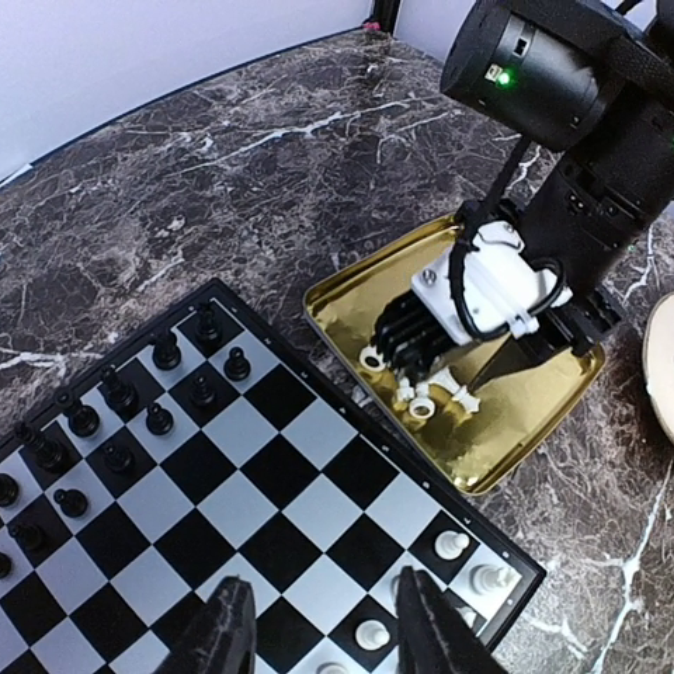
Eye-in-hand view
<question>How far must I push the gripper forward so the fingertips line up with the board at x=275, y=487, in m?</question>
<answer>0.134 m.</answer>
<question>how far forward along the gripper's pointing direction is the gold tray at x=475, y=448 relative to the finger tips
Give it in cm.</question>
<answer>17.4 cm.</answer>
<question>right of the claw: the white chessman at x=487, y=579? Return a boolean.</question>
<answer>True</answer>
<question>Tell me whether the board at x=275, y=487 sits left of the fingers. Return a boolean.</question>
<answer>True</answer>
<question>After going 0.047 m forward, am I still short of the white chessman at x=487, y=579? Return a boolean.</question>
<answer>True</answer>
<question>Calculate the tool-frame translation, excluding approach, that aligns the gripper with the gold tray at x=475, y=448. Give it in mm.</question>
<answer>Right 98 mm / down 94 mm.</answer>
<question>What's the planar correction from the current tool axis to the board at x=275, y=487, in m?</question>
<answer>Left 0.024 m / down 0.088 m.</answer>
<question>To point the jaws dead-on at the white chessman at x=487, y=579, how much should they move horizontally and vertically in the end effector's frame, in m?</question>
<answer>Right 0.091 m / down 0.125 m.</answer>
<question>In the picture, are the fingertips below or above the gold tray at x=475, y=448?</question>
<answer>Below.</answer>
